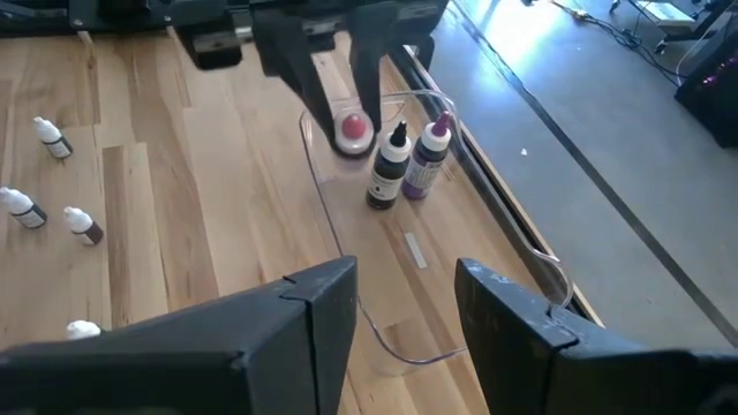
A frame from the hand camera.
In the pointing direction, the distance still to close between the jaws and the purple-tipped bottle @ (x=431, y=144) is 283 mm.
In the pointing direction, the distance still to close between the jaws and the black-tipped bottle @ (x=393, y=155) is 261 mm.
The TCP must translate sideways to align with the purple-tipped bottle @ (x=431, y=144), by 45 mm to the right.
